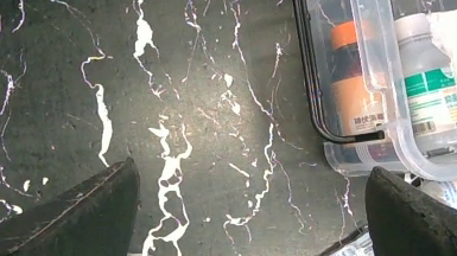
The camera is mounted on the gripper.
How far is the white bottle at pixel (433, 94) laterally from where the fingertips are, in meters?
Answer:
0.129 meters to the right, approximately.
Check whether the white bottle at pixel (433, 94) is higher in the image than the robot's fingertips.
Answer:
Yes.
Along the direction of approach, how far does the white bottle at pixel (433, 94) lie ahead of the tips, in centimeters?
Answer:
The white bottle at pixel (433, 94) is 14.7 centimeters ahead.
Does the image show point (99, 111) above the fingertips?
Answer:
Yes.
